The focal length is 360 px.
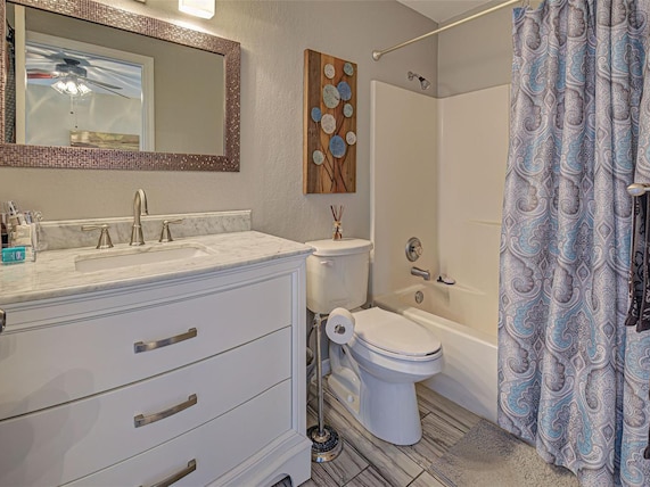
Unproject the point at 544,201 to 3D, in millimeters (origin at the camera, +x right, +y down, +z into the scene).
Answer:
(910, -173, 1520)

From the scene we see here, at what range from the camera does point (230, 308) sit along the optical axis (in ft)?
3.76

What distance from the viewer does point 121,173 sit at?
1408mm

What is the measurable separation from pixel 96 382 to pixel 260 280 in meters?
0.54

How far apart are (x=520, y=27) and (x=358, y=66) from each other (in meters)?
0.90

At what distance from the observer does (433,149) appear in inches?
108

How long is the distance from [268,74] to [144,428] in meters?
1.61

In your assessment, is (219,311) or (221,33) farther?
(221,33)

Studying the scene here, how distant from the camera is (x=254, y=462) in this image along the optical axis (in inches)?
49.6

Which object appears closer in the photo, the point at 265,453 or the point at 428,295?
the point at 265,453

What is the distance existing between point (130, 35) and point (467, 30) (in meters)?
2.31

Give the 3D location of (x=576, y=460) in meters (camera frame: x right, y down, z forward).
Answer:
(0.97, 0.84, 1.42)

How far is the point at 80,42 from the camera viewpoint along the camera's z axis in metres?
1.30

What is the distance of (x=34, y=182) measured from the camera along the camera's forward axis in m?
1.24

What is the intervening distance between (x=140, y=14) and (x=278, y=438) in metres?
1.75

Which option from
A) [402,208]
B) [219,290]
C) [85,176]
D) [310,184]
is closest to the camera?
[219,290]

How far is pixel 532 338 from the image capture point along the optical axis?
1588mm

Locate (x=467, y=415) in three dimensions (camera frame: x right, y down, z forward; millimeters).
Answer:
(727, 884, 1866)

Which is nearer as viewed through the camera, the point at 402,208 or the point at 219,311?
the point at 219,311

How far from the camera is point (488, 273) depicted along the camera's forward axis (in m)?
2.53

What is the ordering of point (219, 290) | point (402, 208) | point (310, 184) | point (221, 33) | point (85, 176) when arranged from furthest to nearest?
point (402, 208) > point (310, 184) > point (221, 33) > point (85, 176) > point (219, 290)

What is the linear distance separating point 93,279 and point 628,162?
1768 millimetres

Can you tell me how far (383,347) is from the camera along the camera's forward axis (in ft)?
5.11
